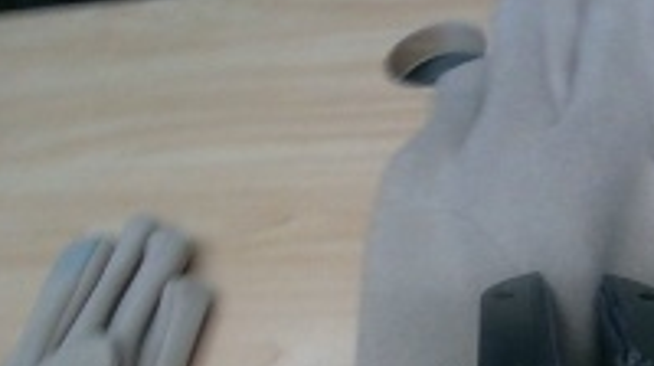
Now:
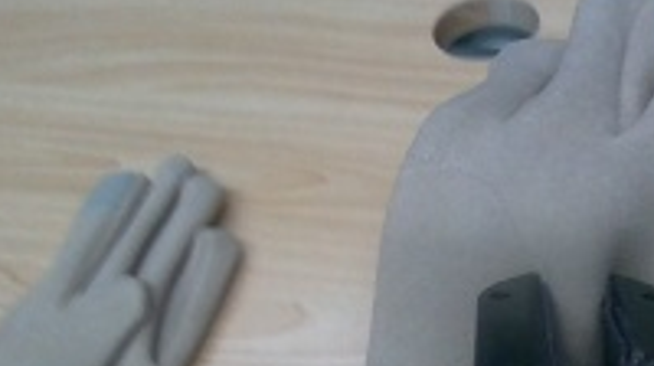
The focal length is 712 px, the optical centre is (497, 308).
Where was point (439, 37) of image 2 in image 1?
[395, 71]
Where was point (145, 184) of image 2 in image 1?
[109, 246]
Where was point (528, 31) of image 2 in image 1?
[476, 52]
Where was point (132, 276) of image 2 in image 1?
[101, 334]
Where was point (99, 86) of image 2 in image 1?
[63, 160]
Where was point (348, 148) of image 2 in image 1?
[310, 186]
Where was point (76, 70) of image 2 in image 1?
[40, 148]
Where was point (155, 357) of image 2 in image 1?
out of view
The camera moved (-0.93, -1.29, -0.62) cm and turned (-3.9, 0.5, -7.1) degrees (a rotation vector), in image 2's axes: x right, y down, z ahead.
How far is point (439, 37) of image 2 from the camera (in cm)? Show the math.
Same point in image 1: (395, 71)
Lens distortion: small
Without the rotation = (395, 71) rotated by (3.9, -0.5, 7.1) degrees = (420, 4)
Parallax in y = 4 − 37 = -33 px
Pixels from centre = 4 − 308 = -304 px
Depth = (focal length × move down − pixels from centre × move ahead) / parallax = (712 × (-1.29) − (-304) × (-0.62)) / (-33) = (-918.48 − 188.48) / (-33) = -1106.96 / (-33) = 33.5 cm
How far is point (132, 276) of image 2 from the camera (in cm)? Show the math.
Same point in image 1: (101, 334)
Lens distortion: small
Without the rotation = (101, 334) rotated by (3.9, -0.5, 7.1) degrees = (95, 236)
Parallax in y = 236 − 276 = -40 px
Pixels from centre = 236 − 308 = -72 px
Depth = (focal length × move down − pixels from centre × move ahead) / parallax = (712 × (-1.29) − (-72) × (-0.62)) / (-40) = (-918.48 − 44.64) / (-40) = -963.12 / (-40) = 24.1 cm
